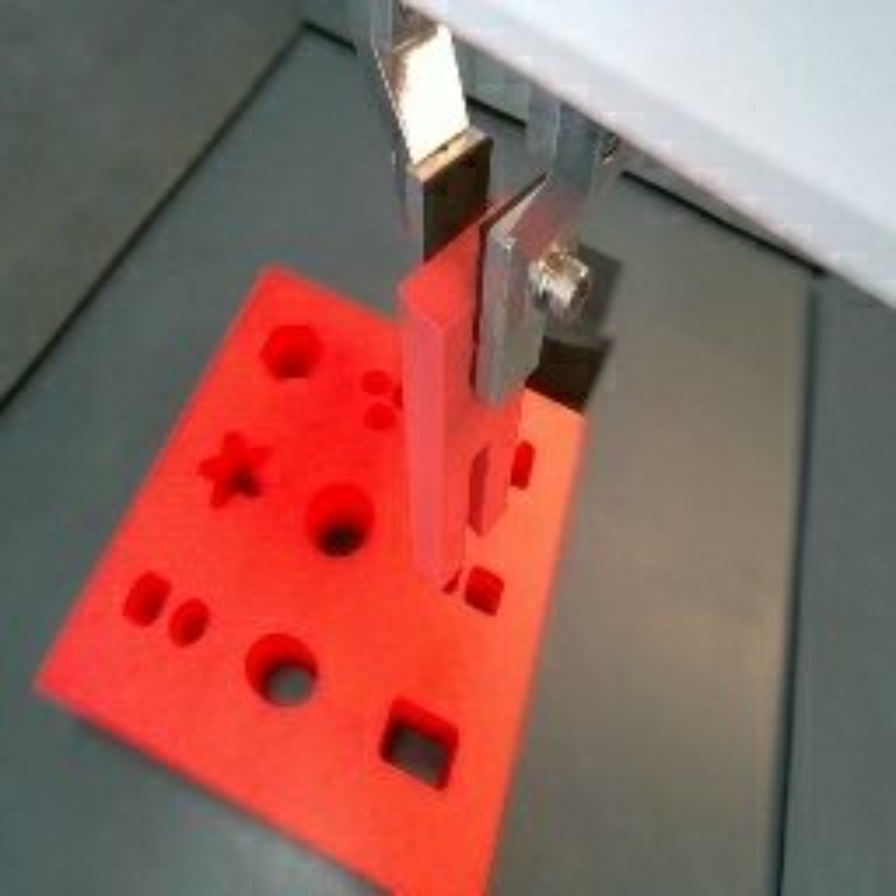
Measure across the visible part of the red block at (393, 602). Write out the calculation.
Physical span: about 22.4 cm
Edge pixels: (156, 471), (529, 678)
Apparent span = sqrt((529 - 156)^2 + (678 - 471)^2) = 427 px
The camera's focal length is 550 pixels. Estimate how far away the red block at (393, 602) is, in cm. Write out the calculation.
Depth = focal length * physical span / apparent span = 550 * 22.4 / 427 = 28.9 cm
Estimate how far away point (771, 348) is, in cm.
45.9
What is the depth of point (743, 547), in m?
0.384
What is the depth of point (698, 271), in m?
0.486
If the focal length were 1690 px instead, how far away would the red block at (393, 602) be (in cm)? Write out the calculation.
Depth = focal length * physical span / apparent span = 1690 * 22.4 / 427 = 88.7 cm
